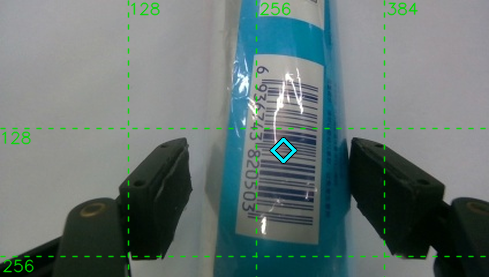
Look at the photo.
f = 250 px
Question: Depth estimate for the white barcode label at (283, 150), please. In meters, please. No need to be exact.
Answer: Approx. 0.08 m.

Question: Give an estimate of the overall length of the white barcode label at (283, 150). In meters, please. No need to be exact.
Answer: Approx. 0.06 m.

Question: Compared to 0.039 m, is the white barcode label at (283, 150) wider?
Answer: Nope.

